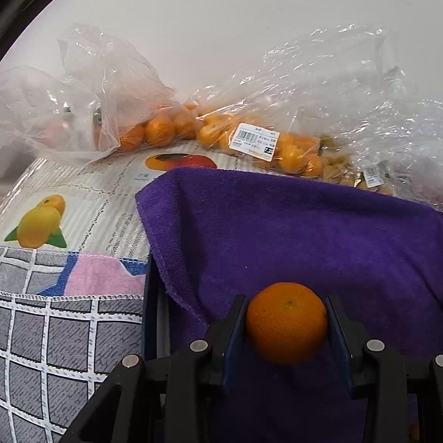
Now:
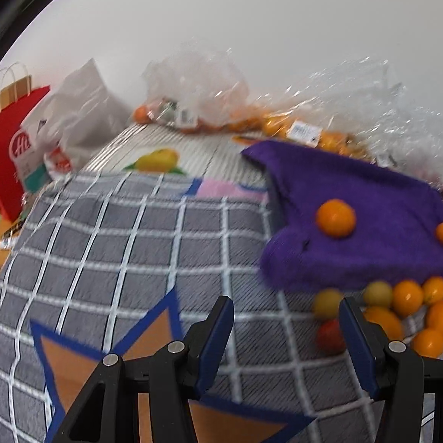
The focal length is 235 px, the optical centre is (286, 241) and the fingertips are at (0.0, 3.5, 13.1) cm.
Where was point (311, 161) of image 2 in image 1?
[250, 196]
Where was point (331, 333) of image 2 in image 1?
out of view
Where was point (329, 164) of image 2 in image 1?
[285, 198]
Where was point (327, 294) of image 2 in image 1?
out of view
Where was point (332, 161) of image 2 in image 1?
[291, 192]
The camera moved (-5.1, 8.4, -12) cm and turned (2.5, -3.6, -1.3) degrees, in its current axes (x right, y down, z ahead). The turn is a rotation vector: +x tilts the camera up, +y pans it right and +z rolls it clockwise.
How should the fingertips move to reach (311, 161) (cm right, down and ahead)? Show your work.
Match in image 1: (250, 196)
Lens distortion: small
Corrected for the turn = (250, 196) rotated by (-2.5, 3.6, 1.3) degrees = (266, 206)
Parallax in x = 266 - 311 = -45 px
Pixels from centre = 266 - 286 = -20 px
Depth = (focal length * move right - pixels from centre * move ahead) / parallax = (235 * (-5.1) - (-20) * (-12)) / (-45) = (-1198.5 - 240) / (-45) = -1438.5 / (-45) = 32.0 cm
Right of the camera ~ 3.6 cm
Down from the camera ~ -11.5 cm
From the fingertips = (right, down, depth) - fingertips = (3.6, -11.5, 32.0) - (0.0, 3.5, 13.1) = (3.6, -15.0, 18.9) cm
Is that point where the fingertips would close? no
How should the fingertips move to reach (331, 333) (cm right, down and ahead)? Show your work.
Match in image 1: out of view, so can't triangulate
Estimated depth ~ 14.8 cm
Right of the camera ~ 3.0 cm
Down from the camera ~ 6.2 cm
From the fingertips = (right, down, depth) - fingertips = (3.0, 6.2, 14.8) - (0.0, 3.5, 13.1) = (3.0, 2.7, 1.7) cm
Is that point where the fingertips would close? no
